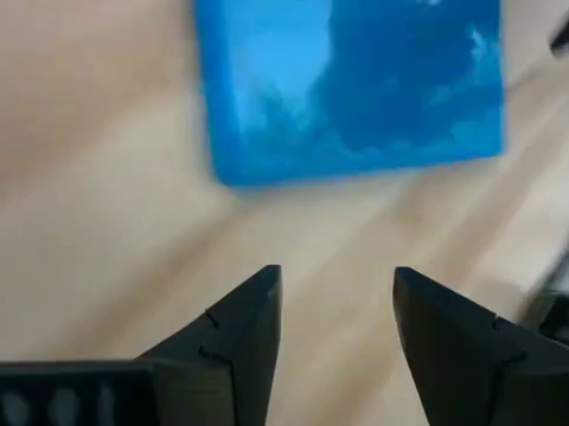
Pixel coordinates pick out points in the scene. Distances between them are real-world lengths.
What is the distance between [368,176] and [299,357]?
0.356 feet

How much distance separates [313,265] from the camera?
206 mm

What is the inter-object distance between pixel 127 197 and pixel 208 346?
0.362ft

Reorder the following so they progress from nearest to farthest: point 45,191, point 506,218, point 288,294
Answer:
point 45,191 → point 288,294 → point 506,218

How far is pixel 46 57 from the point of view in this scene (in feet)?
0.458

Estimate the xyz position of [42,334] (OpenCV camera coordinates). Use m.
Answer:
(-0.089, 0.045, 0.145)

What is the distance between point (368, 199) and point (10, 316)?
174 mm

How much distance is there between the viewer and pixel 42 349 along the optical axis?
0.146 metres

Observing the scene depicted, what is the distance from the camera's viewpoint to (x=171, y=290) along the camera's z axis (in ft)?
0.552

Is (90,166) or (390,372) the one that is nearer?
(90,166)

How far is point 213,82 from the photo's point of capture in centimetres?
16.9

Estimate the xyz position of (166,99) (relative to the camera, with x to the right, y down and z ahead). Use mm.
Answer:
(-48, -47, 161)

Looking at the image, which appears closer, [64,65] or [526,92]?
[64,65]

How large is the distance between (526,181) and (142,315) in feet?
1.049

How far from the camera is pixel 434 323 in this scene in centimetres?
7.8

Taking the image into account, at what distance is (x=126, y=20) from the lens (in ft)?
0.496

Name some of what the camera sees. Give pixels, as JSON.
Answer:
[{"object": "blue case", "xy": [350, 86]}]

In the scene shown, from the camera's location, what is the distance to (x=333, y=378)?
220mm
